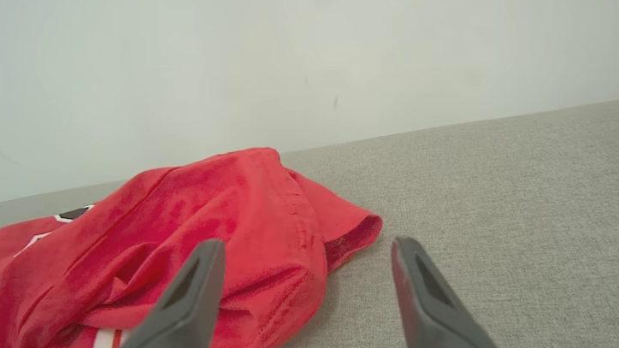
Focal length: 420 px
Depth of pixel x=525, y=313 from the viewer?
Estimated at 18.3cm.
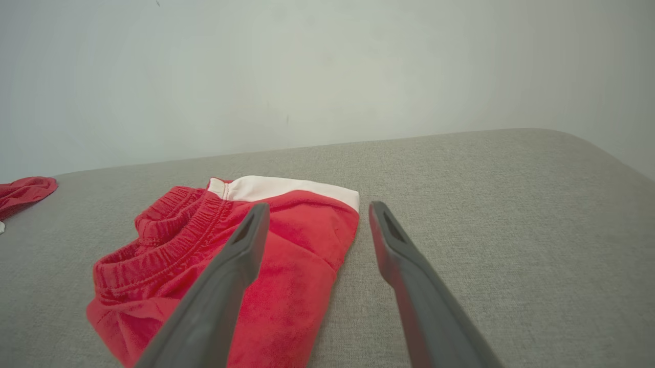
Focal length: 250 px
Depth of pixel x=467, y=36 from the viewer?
Estimated at 42.0cm.
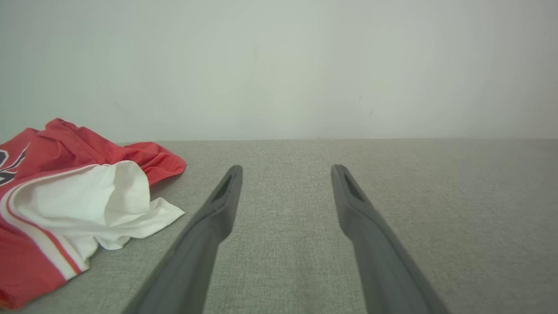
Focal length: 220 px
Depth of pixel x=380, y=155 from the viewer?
Estimated at 32.4cm.
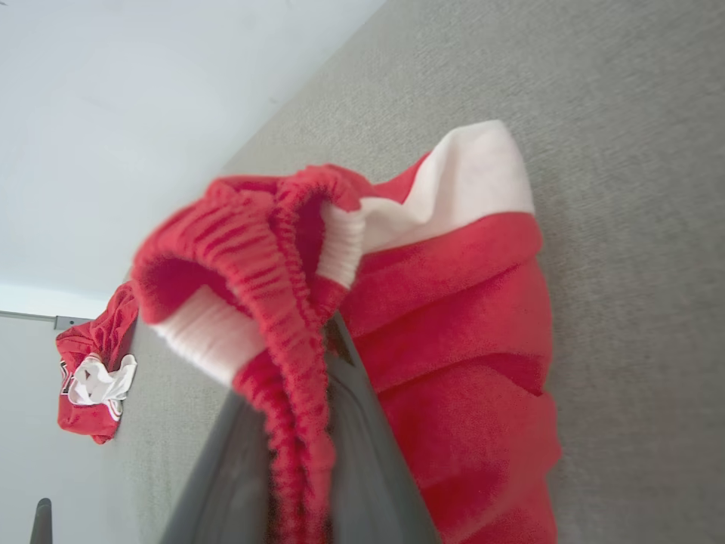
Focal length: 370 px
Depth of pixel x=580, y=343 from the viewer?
Estimated at 14.1cm.
